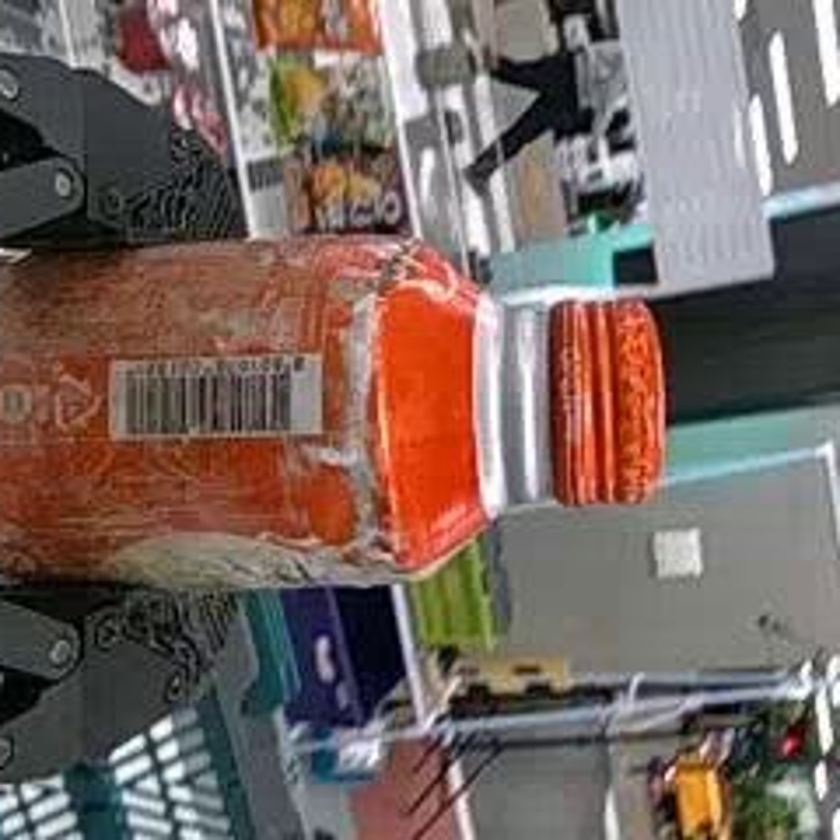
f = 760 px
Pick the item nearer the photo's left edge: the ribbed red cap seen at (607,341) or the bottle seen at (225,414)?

the bottle

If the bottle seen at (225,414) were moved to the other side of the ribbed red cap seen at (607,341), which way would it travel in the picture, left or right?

right

